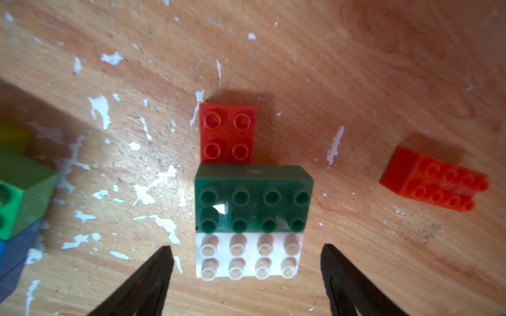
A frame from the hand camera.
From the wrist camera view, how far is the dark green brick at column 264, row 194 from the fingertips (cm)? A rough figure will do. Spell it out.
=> three centimetres
